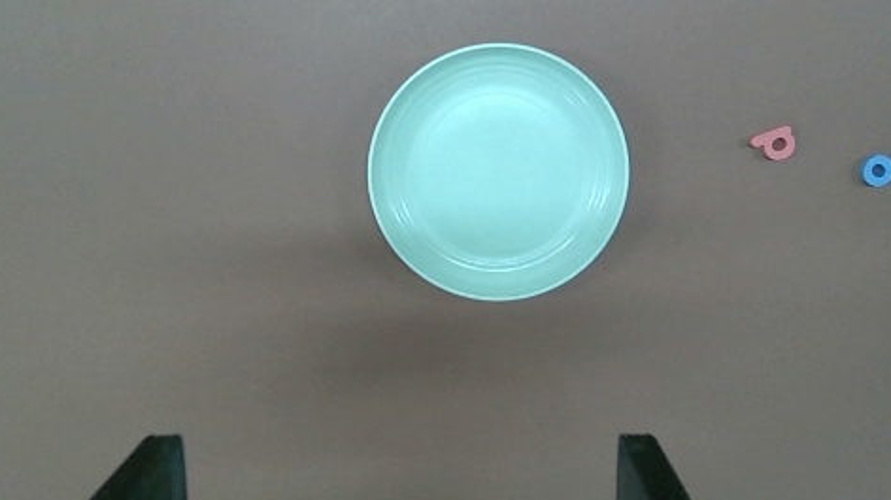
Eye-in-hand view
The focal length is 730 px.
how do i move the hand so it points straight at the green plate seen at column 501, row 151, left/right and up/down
5.0 cm to the right, 4.4 cm up
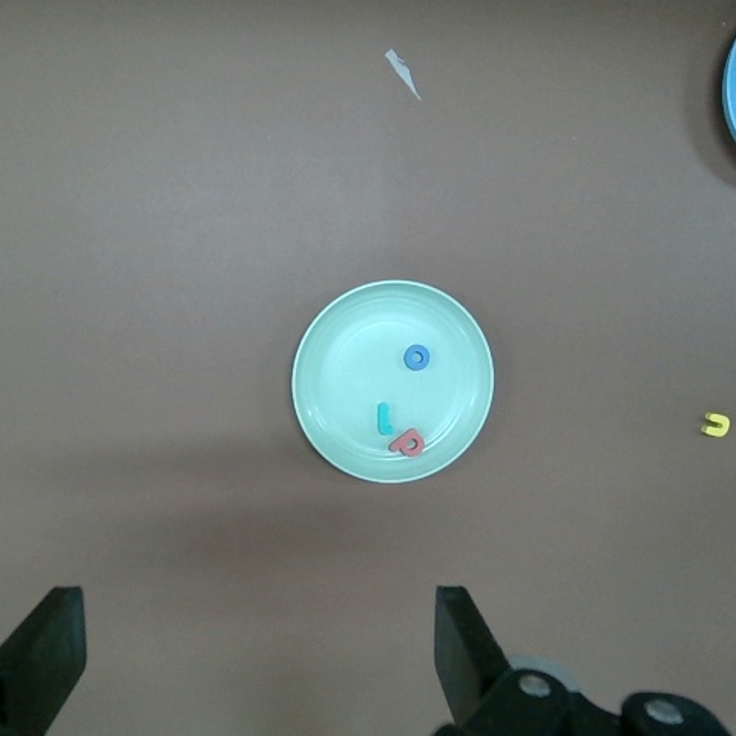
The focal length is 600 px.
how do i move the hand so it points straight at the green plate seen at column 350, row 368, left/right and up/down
6.0 cm to the right, 3.1 cm up
